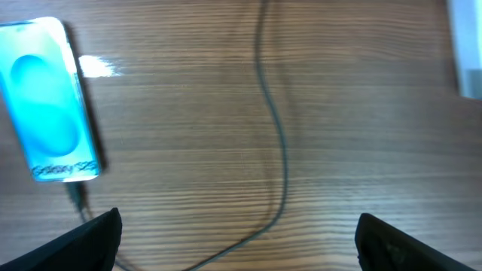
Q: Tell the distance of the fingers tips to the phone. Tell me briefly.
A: Around 23.0 centimeters, I'd say.
